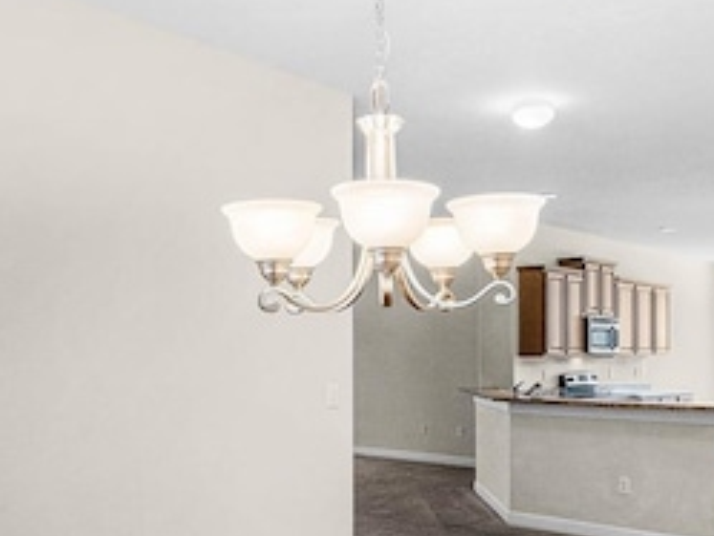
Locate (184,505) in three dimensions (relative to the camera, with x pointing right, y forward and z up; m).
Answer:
(-0.71, 3.52, -0.99)

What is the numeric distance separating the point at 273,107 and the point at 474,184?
2.90m

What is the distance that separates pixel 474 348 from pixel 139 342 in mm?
6443

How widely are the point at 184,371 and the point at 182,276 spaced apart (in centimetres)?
39

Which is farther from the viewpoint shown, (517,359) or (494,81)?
(517,359)

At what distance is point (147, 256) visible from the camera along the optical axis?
3.49m

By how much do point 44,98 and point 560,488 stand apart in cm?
441

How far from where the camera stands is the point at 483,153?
569 cm

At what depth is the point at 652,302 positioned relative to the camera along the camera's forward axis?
416 inches

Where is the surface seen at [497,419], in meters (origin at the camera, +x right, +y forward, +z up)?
(1.14, 6.88, -1.24)

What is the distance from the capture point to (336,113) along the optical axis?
4.38 meters

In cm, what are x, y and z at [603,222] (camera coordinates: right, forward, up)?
(250, 873, 44)

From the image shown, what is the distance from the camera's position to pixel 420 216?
1.75 m

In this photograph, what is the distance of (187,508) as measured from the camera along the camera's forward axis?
3.53 meters

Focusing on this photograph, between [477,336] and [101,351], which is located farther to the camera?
[477,336]

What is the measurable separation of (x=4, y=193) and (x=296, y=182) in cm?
143

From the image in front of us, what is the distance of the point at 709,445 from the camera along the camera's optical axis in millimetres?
5379

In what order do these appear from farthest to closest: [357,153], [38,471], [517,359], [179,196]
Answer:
1. [517,359]
2. [357,153]
3. [179,196]
4. [38,471]

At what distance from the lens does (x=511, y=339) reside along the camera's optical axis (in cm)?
897

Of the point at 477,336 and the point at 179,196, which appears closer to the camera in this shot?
the point at 179,196

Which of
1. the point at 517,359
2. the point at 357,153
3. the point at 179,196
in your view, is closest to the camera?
the point at 179,196

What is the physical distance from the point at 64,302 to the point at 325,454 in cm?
152

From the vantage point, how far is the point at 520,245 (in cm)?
193
